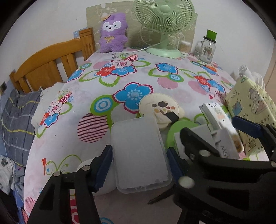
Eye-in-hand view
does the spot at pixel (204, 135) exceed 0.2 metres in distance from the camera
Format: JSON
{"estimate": false}
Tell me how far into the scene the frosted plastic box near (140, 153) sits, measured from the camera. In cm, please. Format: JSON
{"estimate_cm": 10}
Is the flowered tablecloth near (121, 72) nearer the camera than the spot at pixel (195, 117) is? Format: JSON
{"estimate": false}
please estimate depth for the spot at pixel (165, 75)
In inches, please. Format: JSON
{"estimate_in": 11}
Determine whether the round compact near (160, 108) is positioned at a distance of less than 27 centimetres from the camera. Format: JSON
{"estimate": true}
